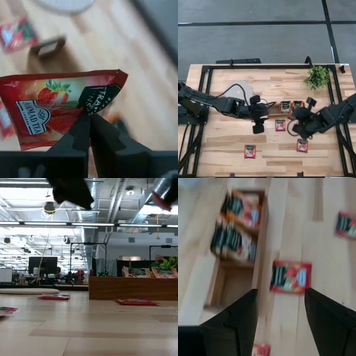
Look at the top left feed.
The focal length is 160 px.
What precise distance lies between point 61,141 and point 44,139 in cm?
5.9

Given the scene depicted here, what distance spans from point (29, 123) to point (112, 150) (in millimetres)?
67

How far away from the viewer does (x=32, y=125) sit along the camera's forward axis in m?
0.108

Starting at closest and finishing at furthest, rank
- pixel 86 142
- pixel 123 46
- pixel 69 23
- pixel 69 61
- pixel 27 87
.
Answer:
pixel 86 142
pixel 27 87
pixel 69 61
pixel 69 23
pixel 123 46

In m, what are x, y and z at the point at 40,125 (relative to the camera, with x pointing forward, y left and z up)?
(0.109, 0.034, -0.025)

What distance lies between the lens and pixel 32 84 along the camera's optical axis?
0.297 ft

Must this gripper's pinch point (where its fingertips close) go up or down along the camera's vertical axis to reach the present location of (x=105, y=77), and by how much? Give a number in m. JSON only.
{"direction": "up", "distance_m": 0.026}

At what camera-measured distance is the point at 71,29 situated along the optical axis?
0.387m

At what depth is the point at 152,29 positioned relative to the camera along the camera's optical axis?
1.598 ft

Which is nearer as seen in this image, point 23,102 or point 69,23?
point 23,102

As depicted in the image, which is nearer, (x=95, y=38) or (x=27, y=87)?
(x=27, y=87)

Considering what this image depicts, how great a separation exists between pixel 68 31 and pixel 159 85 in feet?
0.874

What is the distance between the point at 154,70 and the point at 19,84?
1.348 ft

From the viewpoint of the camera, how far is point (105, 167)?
0.072 metres

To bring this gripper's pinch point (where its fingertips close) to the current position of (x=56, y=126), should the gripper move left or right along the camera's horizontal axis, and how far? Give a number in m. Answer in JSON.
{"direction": "left", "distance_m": 0.023}

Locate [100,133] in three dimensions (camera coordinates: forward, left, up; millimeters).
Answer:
(77, -5, -21)

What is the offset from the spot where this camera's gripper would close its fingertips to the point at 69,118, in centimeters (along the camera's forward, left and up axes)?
(0.0, 1.4, -0.1)

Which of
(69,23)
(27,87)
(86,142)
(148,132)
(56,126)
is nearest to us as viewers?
(86,142)

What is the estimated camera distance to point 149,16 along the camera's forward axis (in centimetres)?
48.7

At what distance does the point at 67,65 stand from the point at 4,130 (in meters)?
0.173

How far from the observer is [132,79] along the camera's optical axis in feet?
1.317

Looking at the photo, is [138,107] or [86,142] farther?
[138,107]

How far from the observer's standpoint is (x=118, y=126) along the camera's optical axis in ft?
0.863

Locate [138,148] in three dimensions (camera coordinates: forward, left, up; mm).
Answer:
(62, -19, -22)

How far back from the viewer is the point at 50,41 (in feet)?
0.905

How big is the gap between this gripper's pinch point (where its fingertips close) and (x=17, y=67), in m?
0.248
